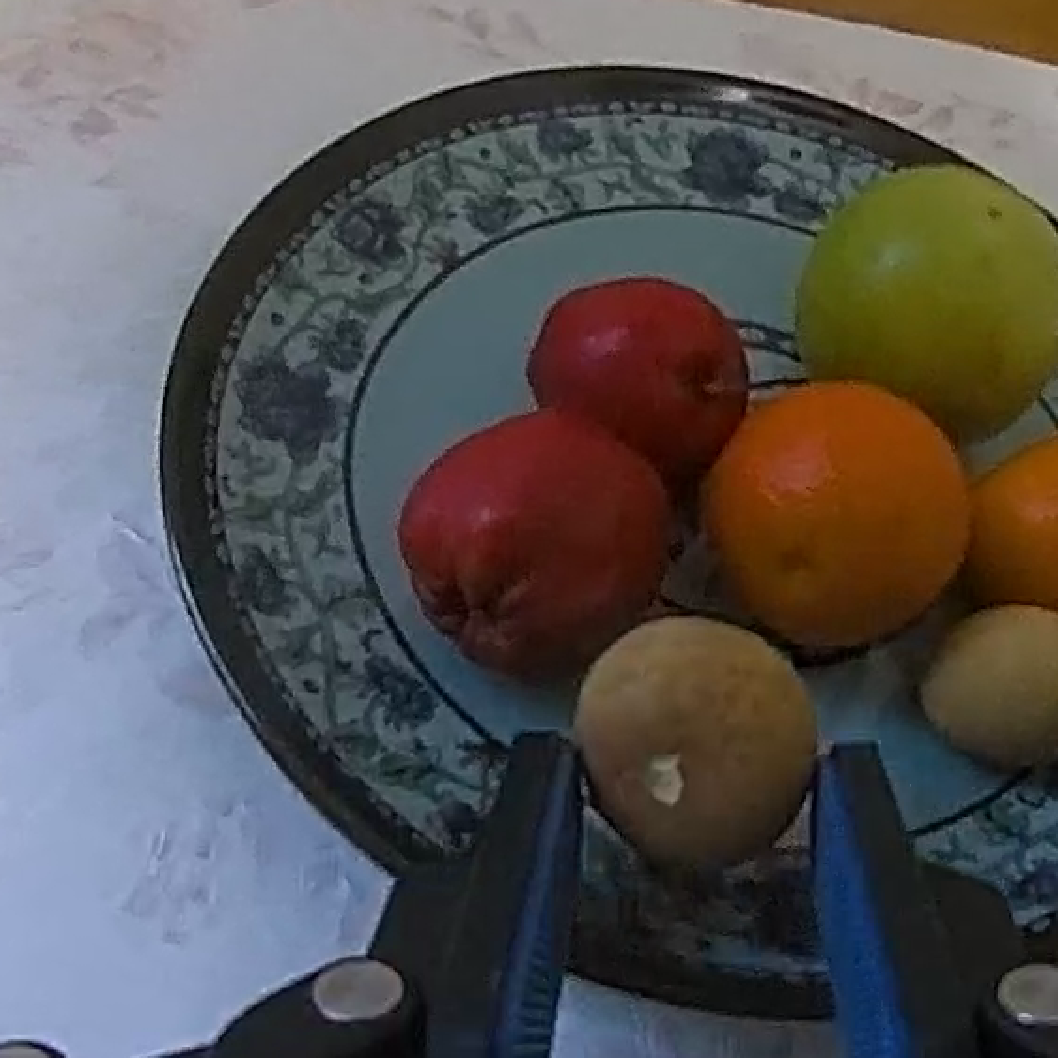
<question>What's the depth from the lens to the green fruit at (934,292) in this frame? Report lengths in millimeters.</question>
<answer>164 millimeters</answer>
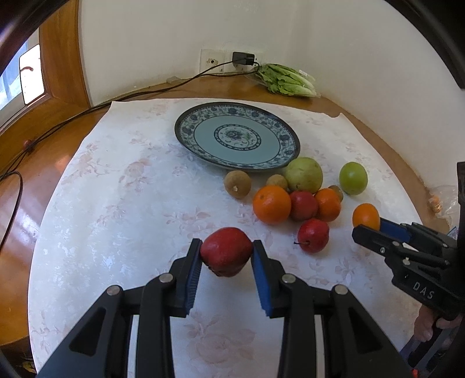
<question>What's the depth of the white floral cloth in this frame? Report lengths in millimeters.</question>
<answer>165 millimeters</answer>
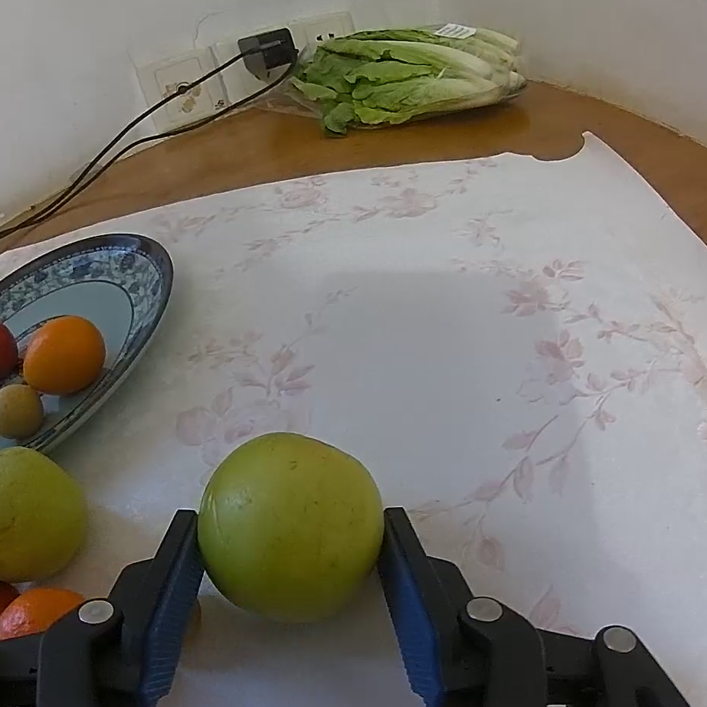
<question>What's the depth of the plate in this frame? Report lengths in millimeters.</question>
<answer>243 millimeters</answer>
